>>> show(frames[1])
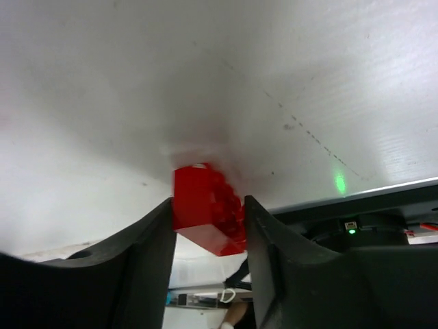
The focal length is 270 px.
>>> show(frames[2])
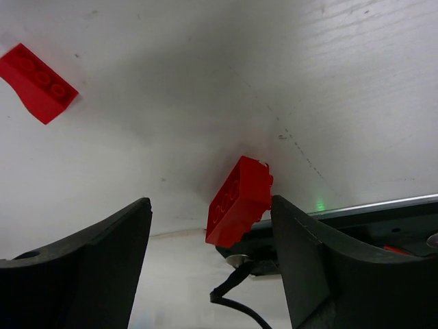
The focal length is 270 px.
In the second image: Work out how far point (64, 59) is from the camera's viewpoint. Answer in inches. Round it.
Roughly 5 in from the viewpoint.
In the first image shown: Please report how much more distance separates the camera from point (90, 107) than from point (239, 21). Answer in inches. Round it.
Point (90, 107) is farther by 1 in.
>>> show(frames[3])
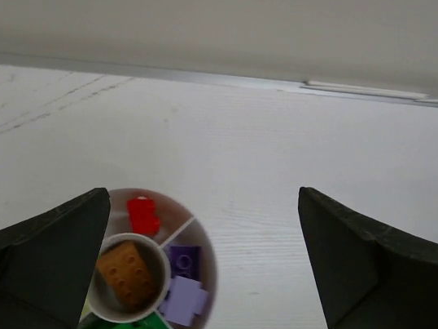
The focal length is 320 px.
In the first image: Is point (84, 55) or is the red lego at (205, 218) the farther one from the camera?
That would be the red lego at (205, 218).
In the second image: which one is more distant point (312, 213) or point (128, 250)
Point (312, 213), it's more distant.
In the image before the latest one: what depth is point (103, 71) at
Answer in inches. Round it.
Somewhere near 5 in.
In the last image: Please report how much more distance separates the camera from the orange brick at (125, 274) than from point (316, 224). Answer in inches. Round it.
By about 5 in.
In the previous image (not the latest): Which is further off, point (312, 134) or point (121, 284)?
point (312, 134)
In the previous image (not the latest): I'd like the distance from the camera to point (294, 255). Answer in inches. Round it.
It's roughly 4 in from the lens.
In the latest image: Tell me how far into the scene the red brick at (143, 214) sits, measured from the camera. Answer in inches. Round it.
Roughly 11 in.
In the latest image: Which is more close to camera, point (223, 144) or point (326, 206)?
Pretty sure it's point (326, 206).
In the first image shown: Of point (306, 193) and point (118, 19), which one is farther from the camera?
Point (306, 193) is further.
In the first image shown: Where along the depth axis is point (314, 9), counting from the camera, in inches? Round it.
3 in from the camera.
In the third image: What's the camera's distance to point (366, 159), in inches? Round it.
18 in from the camera.
